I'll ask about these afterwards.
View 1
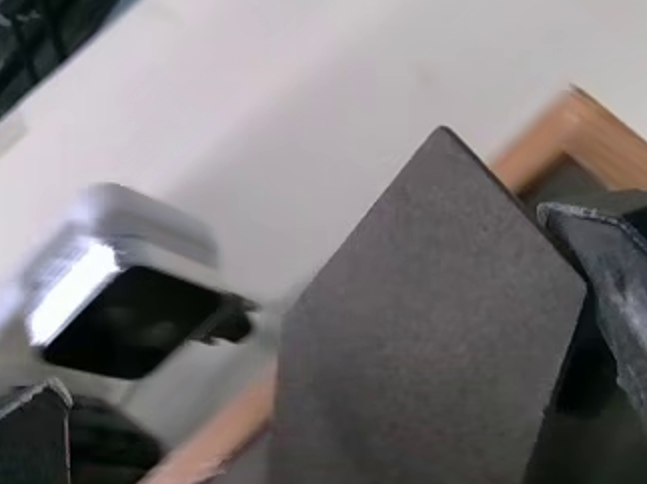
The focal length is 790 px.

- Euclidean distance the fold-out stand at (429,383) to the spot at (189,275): 10 centimeters
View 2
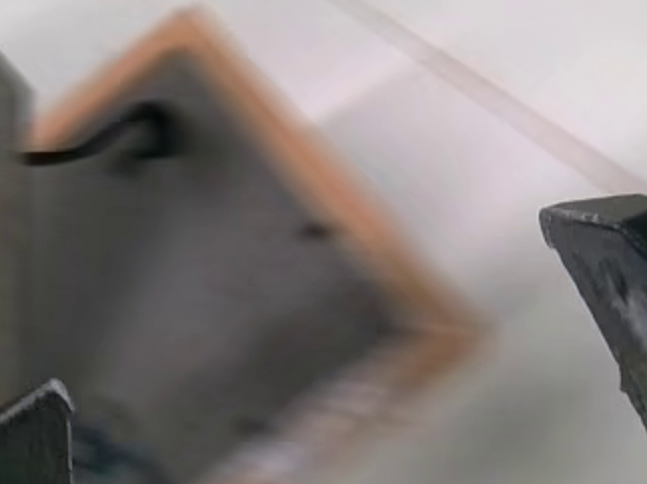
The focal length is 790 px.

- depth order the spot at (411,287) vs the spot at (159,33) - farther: the spot at (159,33)
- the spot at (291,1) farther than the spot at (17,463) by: 30 centimeters
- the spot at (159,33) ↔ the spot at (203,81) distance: 2 centimeters
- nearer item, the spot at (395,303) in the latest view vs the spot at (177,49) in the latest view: the spot at (395,303) in the latest view
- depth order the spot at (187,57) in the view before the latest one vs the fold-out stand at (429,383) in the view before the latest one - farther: the spot at (187,57) in the view before the latest one
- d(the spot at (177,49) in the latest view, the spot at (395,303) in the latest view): 9 centimeters
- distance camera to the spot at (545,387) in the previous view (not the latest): 9 centimeters
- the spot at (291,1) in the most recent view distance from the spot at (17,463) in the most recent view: 34 centimeters
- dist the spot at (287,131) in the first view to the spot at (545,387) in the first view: 30 centimeters
